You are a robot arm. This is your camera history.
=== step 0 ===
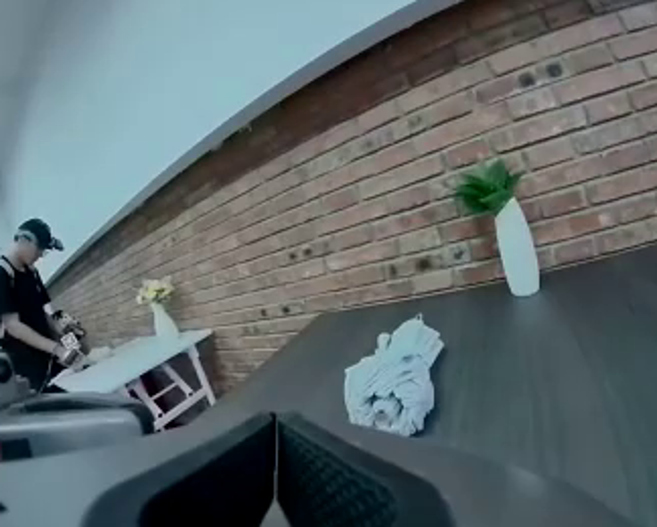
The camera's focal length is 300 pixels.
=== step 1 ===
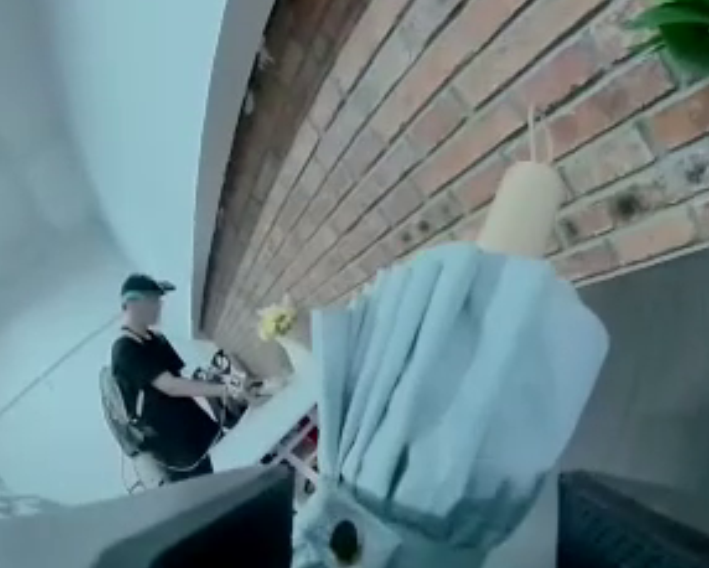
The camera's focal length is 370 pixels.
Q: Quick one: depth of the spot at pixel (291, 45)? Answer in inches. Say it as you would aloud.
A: Twenty-five inches
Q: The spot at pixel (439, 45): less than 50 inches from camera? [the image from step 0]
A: Yes
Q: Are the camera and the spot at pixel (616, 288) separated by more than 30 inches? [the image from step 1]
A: No
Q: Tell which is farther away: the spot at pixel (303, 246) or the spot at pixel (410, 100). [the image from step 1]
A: The spot at pixel (303, 246)
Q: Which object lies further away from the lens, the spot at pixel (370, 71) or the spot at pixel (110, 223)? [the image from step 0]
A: The spot at pixel (110, 223)
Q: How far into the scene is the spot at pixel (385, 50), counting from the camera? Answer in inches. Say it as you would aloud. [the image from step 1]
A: Twenty inches
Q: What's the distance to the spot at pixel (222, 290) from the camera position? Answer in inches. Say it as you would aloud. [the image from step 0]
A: Forty-eight inches
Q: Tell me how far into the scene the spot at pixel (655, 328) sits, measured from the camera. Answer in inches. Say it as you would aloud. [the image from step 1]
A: Twelve inches
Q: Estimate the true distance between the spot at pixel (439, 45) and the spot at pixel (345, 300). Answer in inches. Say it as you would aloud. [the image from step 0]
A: Thirty inches
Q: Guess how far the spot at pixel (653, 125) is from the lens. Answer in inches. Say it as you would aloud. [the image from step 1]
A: Thirteen inches
